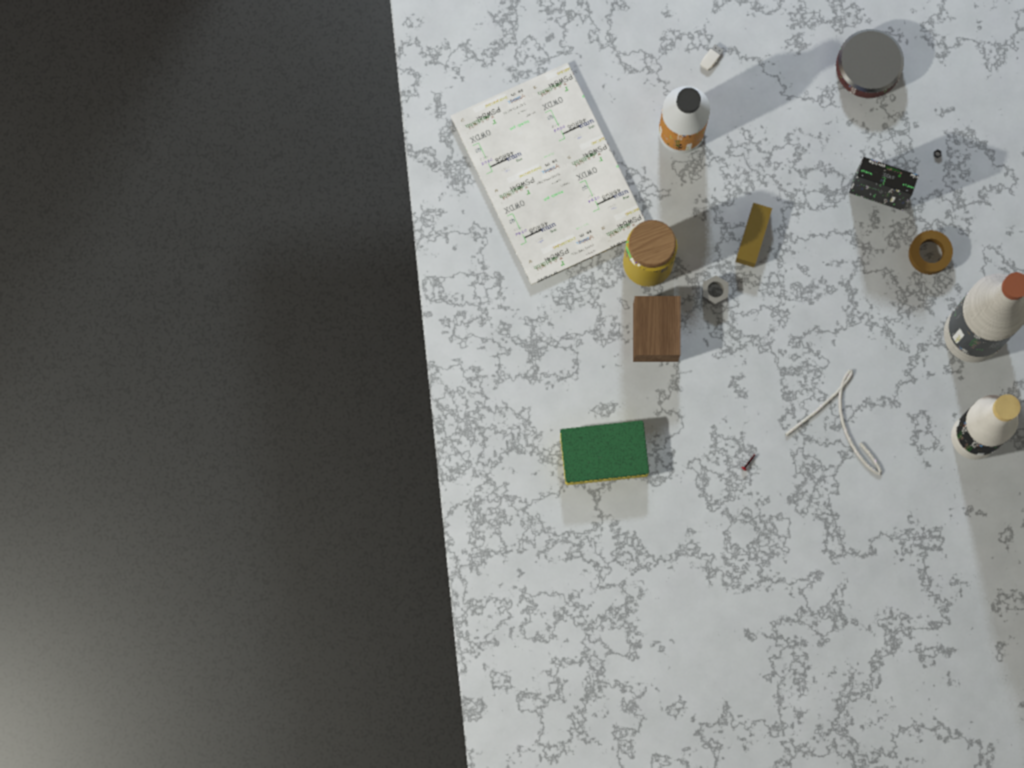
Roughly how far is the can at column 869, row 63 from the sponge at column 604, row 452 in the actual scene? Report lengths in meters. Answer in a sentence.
Between the can at column 869, row 63 and the sponge at column 604, row 452, the distance is 0.61 m.
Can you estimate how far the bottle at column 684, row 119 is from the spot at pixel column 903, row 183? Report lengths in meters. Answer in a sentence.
The 3D distance between the spot at pixel column 903, row 183 and the bottle at column 684, row 119 comes to 0.29 m.
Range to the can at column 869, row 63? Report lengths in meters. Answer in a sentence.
The estimated depth of the can at column 869, row 63 from the camera is 3.47 m.
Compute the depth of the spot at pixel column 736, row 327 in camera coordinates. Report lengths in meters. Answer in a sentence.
From the viewpoint of this photo, the spot at pixel column 736, row 327 is 3.44 m away.
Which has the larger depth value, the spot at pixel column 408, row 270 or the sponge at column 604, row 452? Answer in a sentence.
Between the spot at pixel column 408, row 270 and the sponge at column 604, row 452, the one lying at greater depth is the spot at pixel column 408, row 270.
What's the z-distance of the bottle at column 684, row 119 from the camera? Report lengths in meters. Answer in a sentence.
Relative to the camera, the bottle at column 684, row 119 sits at a depth of 3.36 m.
